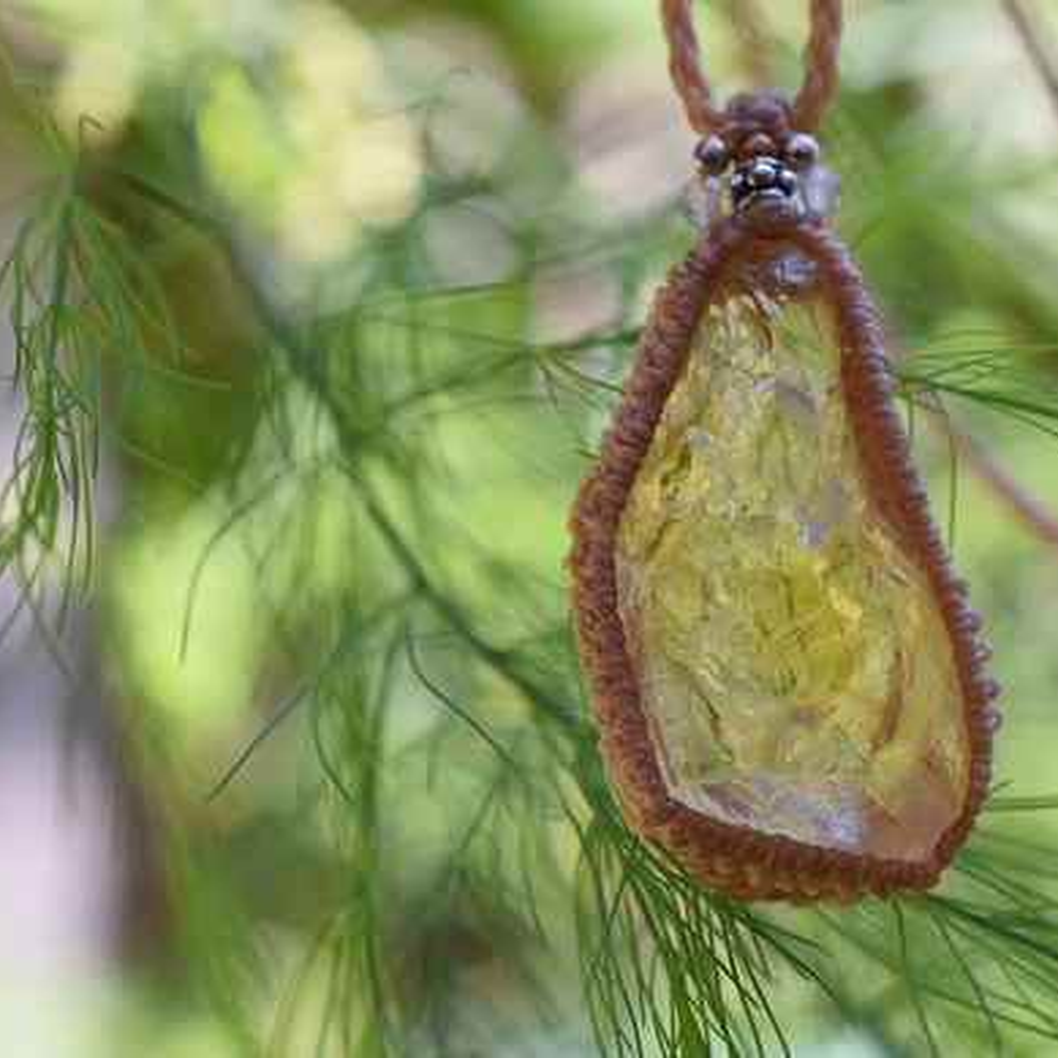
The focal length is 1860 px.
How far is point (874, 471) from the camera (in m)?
0.124
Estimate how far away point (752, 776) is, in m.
0.125
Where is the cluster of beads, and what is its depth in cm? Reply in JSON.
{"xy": [757, 178], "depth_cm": 12.5}
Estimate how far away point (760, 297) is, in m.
0.125
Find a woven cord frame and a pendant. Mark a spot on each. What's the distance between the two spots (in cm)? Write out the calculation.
Woven cord frame: at (893, 499), depth ≈ 12.3 cm
Pendant: at (773, 567), depth ≈ 12.5 cm
Difference across the image ≈ 0.9 cm
Depth difference = 12.5 - 12.3 = 0.2 cm
Straight-line distance = √(difference across the image² + depth difference²) = √(0.9² + 0.2²) = 0.9 cm
